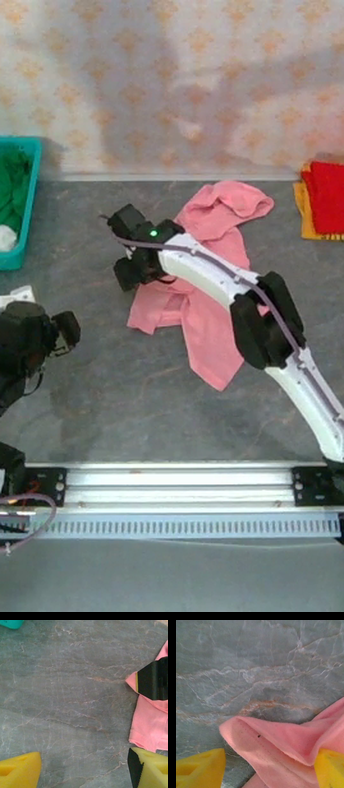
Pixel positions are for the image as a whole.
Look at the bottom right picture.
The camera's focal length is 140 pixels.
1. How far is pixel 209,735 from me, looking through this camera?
approximately 4.4 in
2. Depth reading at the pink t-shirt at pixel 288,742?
approximately 3.8 in
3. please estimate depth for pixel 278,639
approximately 4.2 in
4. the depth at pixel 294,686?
approximately 4.2 in
